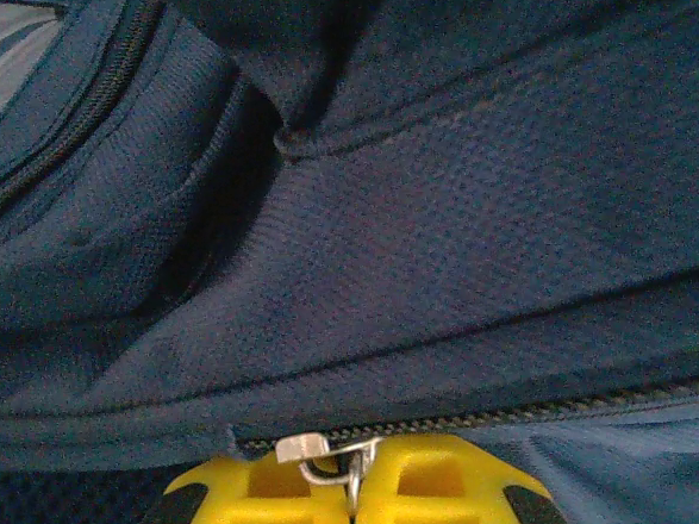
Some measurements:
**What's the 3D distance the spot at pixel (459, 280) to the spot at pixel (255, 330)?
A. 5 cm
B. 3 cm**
B

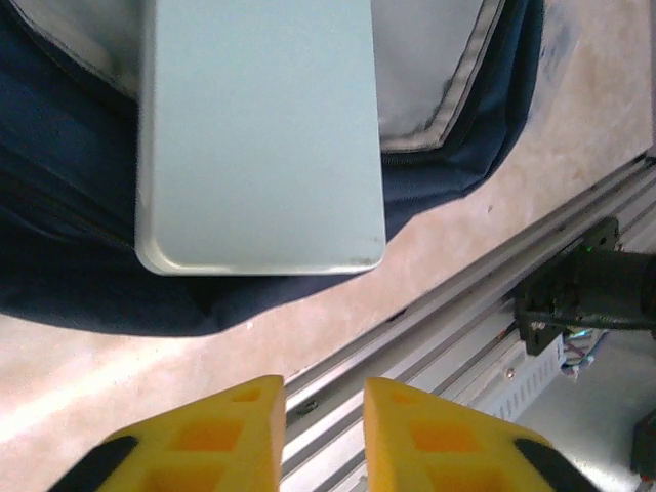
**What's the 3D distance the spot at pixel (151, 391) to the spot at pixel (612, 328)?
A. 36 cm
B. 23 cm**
A

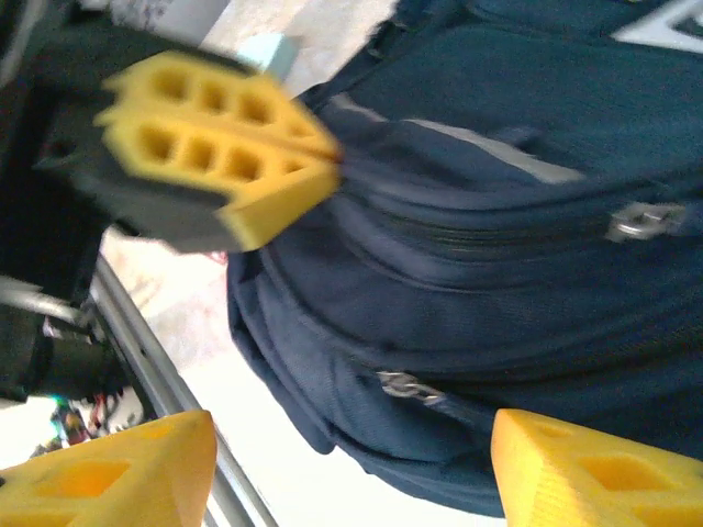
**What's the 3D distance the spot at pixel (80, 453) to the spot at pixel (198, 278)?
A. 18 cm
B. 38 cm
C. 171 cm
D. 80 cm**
B

